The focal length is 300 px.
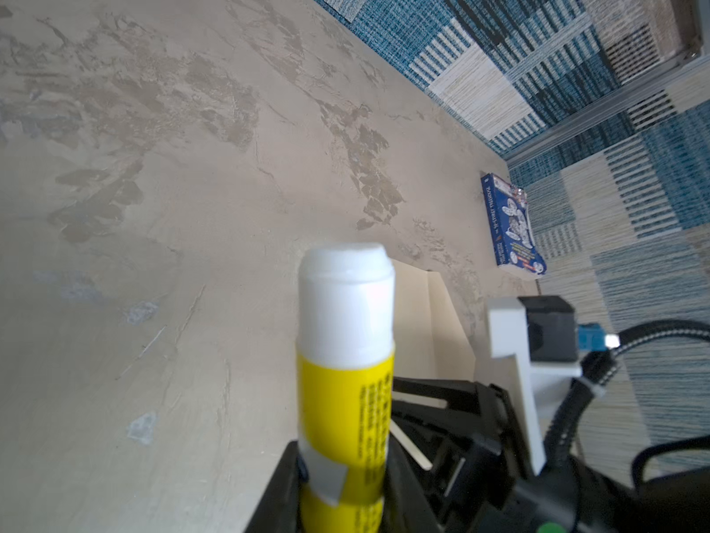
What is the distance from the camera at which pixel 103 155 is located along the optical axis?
0.21m

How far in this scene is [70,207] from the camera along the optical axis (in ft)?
0.62

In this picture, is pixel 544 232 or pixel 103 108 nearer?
pixel 103 108

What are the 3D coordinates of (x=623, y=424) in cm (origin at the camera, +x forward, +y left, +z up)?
(59.6, -50.7, -27.8)

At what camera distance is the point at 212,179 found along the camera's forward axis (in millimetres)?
260

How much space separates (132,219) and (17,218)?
5.8 centimetres

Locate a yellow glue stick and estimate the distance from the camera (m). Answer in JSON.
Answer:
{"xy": [345, 351], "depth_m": 0.067}

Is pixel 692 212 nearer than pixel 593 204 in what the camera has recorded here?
Yes

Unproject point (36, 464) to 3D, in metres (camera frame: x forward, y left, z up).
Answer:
(0.155, 0.171, -0.100)

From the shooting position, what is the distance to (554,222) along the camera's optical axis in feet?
2.45

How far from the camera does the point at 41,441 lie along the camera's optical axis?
15.8 centimetres

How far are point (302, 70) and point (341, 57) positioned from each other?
0.10 m

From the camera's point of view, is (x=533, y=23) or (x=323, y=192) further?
(x=533, y=23)

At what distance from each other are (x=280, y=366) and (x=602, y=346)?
8.74 inches

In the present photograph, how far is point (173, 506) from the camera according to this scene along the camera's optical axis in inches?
7.41

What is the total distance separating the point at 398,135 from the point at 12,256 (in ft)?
1.53

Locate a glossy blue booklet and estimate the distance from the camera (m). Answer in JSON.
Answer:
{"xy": [511, 225], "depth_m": 0.630}

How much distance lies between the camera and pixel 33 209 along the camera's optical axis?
0.583ft

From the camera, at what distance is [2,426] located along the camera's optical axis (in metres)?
0.15
